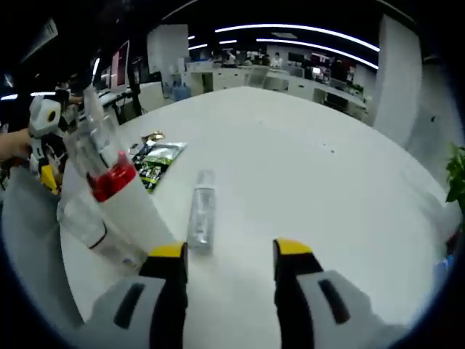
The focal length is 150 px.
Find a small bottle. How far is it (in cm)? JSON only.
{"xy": [200, 228], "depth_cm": 15.6}
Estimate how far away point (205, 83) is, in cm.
337.2
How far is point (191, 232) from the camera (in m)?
0.153
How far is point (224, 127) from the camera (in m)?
0.412
